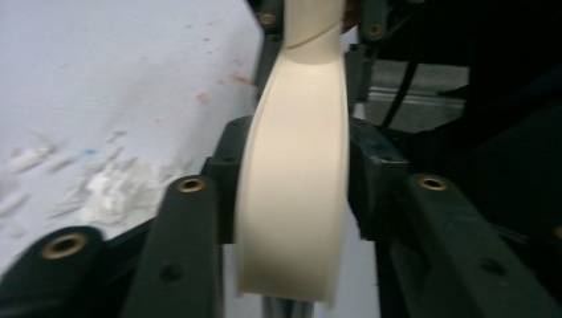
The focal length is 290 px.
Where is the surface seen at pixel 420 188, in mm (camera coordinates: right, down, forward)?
(35, 7, 72)

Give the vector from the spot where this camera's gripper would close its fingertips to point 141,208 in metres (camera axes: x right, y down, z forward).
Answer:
(-0.105, 0.040, 0.098)

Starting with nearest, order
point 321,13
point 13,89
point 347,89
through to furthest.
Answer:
1. point 321,13
2. point 347,89
3. point 13,89

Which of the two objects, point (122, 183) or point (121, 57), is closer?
point (122, 183)

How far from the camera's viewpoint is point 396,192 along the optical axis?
0.079 meters

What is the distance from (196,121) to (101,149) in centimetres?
8.1

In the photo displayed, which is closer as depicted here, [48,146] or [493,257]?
[493,257]

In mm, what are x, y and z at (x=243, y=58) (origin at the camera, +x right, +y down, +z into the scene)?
(-42, -110, 316)

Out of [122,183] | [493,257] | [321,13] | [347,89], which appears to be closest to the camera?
[493,257]

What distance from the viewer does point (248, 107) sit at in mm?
269

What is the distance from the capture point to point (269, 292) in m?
0.079

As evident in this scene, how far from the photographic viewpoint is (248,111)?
26.6 cm

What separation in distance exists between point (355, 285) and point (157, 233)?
0.151m

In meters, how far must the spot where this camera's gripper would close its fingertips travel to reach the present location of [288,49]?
0.039

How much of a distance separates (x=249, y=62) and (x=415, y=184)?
0.272 meters

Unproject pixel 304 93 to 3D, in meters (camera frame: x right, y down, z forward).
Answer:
(0.008, -0.022, 0.098)

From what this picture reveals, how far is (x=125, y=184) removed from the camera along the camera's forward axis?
0.219 m

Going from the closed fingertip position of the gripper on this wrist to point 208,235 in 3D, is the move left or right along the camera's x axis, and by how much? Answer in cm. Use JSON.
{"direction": "left", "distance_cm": 2.0}

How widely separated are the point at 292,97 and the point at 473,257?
0.067 meters

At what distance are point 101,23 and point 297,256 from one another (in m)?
0.420

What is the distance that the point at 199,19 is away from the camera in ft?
1.213

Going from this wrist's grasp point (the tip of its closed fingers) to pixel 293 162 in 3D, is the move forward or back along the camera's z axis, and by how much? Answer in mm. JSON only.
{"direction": "back", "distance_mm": 27}

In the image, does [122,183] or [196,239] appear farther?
[122,183]

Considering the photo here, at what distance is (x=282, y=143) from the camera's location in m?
0.084

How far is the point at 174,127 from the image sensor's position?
254 mm

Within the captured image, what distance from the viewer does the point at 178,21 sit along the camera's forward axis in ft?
1.202

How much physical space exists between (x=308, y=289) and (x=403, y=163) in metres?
0.043
